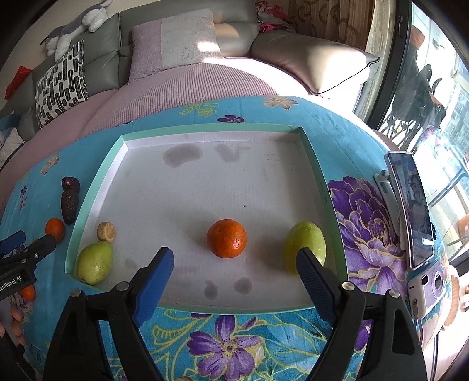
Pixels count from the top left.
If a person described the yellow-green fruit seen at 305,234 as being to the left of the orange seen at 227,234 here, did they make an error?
yes
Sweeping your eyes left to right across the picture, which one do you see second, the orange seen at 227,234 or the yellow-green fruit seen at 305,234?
the yellow-green fruit
